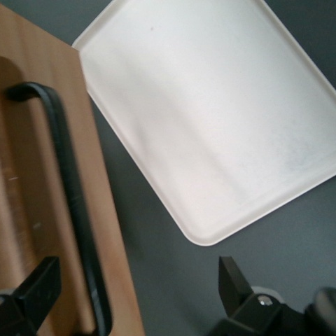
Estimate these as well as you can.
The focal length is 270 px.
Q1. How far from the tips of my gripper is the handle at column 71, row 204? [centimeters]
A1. 5.8 centimeters

